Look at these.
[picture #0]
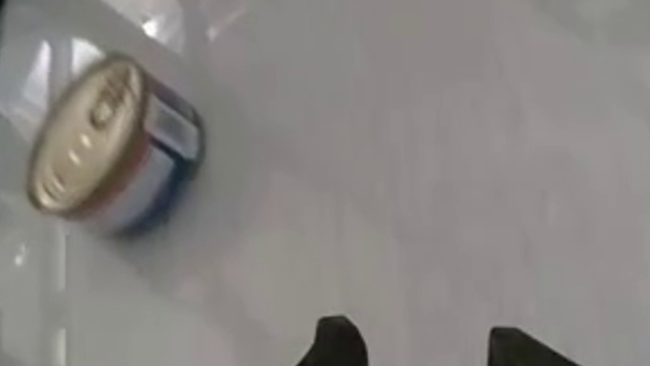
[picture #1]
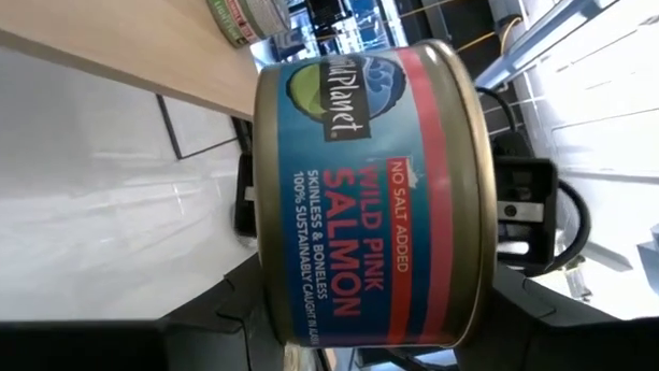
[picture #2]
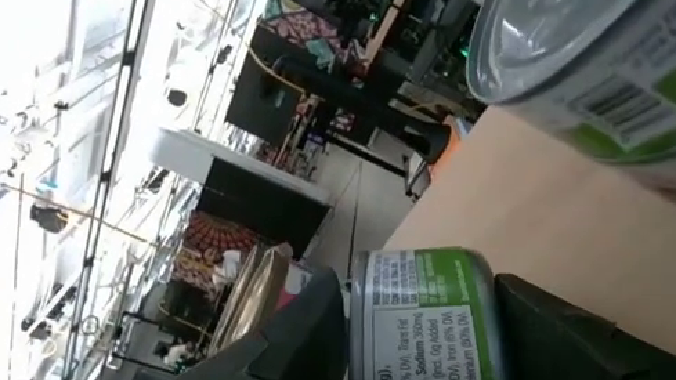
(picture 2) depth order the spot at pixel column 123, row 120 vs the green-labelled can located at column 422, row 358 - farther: spot at pixel column 123, row 120
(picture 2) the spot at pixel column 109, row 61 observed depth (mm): 4086
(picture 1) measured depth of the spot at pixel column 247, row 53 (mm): 437
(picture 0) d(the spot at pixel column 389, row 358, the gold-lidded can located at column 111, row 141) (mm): 173
